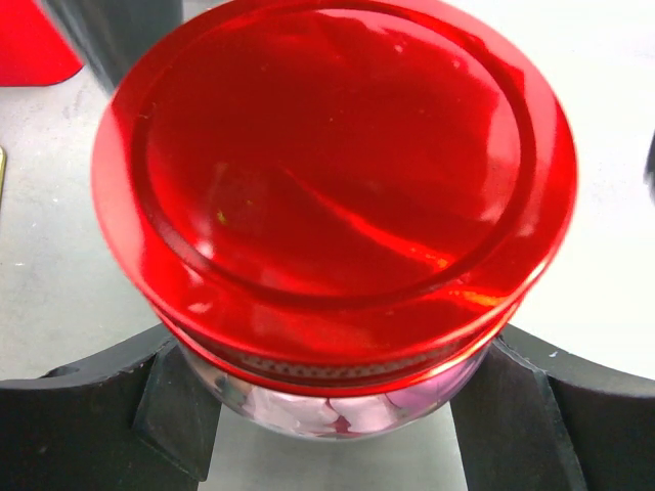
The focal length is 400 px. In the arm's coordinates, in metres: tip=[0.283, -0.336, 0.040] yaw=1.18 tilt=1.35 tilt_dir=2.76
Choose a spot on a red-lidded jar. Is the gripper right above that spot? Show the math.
Red-lidded jar: pixel (328, 174)
Where the gripper would land: (335, 297)
Offset right in the picture ≈ 0.006 m
Offset up in the picture ≈ -0.017 m, after correcting for the viewing angle (in raw pixels, the point is above the landing spot)
Picture right, in the arm's axes = (cos(yaw), sin(yaw)) = (cos(1.18), sin(1.18)) = (0.381, 0.925)
Picture up, in the arm's axes = (-sin(yaw), cos(yaw)) = (-0.925, 0.381)
Move = offset right × picture right + offset up × picture up = 0.006 × (0.381, 0.925) + (-0.017) × (-0.925, 0.381) = (0.018, -0.001) m
Target = tip + move = (0.283, -0.336) + (0.018, -0.001) = (0.301, -0.337) m
Distance to move = √(0.018² + (-0.001)²) = 0.018 m
Lined up (within 0.02 m)? 0.018 < 0.02, so yes
